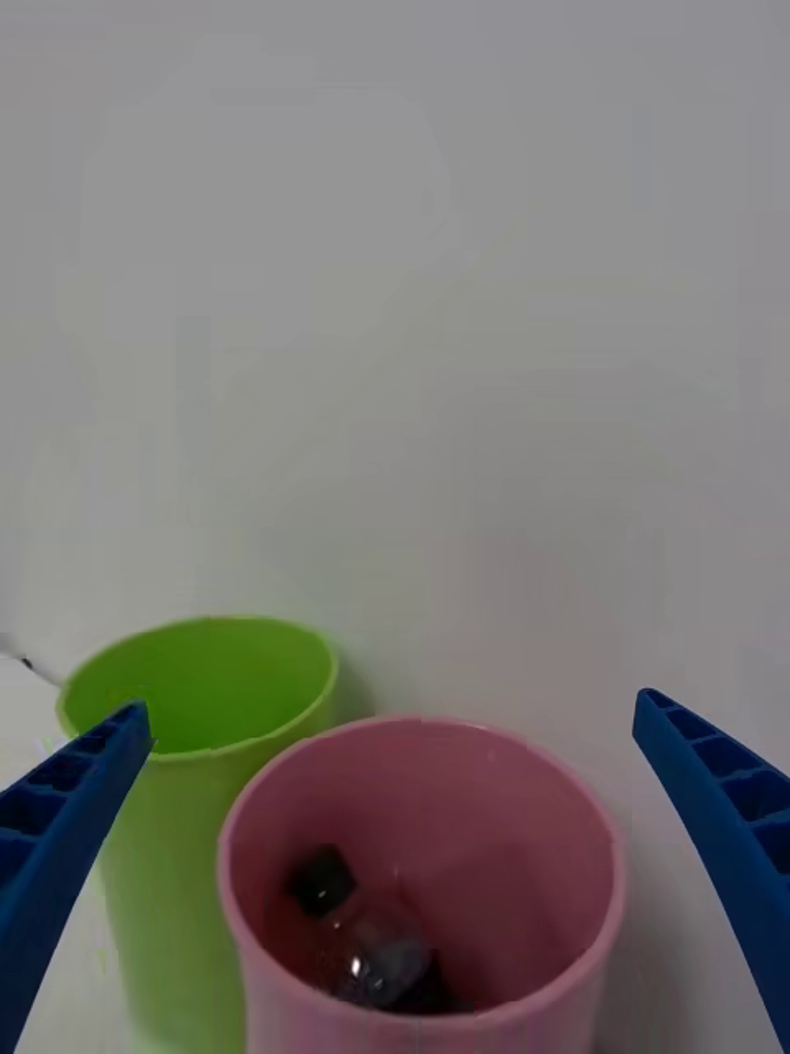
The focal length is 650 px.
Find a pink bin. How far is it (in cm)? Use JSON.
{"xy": [496, 791], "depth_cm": 33.6}
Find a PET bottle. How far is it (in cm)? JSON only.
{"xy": [371, 954], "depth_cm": 32.2}
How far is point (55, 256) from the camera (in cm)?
56.2
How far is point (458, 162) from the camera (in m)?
0.315
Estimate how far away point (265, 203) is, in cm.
39.8
